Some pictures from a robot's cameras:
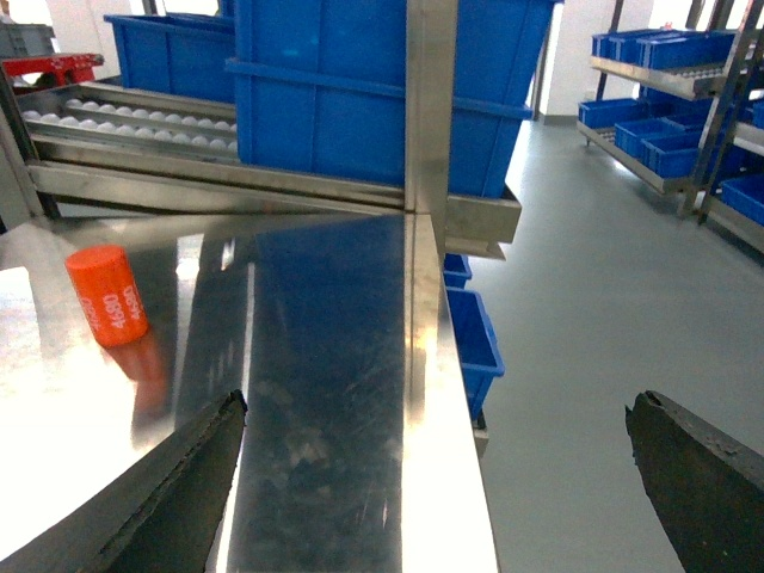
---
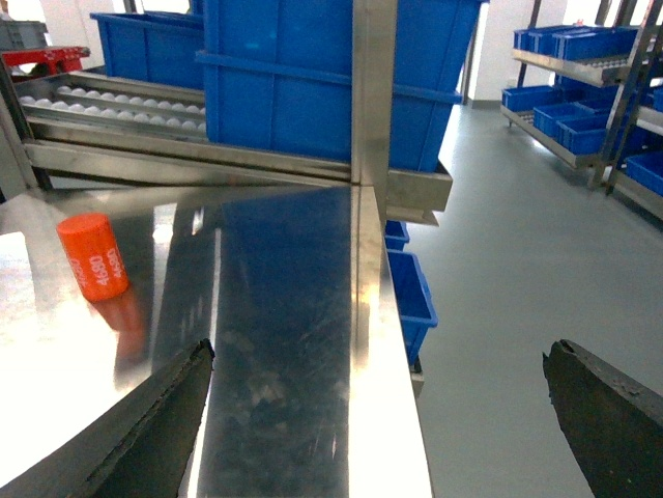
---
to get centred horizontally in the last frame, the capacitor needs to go right.
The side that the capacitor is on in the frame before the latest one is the left.
